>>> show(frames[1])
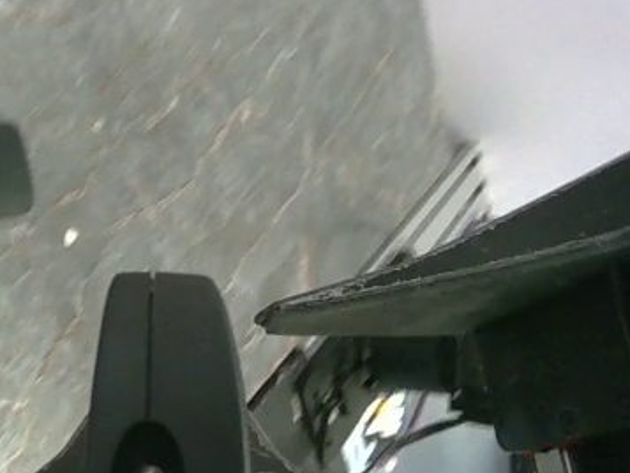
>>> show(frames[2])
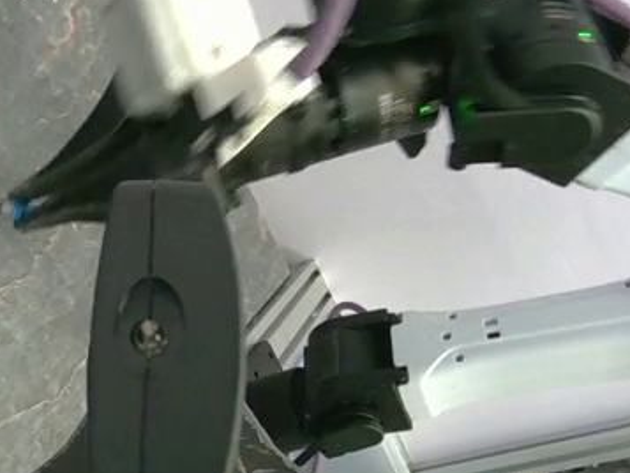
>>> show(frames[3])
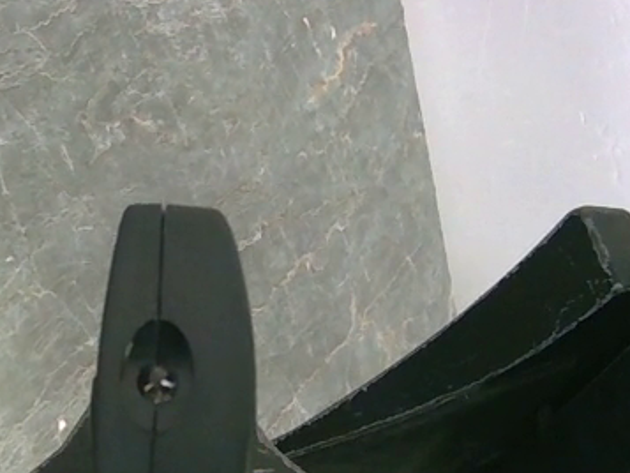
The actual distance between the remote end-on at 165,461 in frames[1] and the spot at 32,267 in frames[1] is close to 10.9 inches.
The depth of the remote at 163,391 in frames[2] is 2.6 inches.
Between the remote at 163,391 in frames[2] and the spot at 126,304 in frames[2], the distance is 0.3 inches.
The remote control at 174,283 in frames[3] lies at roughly 2.5 inches from the camera.
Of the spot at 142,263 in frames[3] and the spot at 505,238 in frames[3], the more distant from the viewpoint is the spot at 505,238 in frames[3].
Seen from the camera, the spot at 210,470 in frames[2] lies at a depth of 2.6 inches.
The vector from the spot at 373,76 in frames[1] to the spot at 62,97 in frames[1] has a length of 12.8 inches.
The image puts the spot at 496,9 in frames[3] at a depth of 32.0 inches.
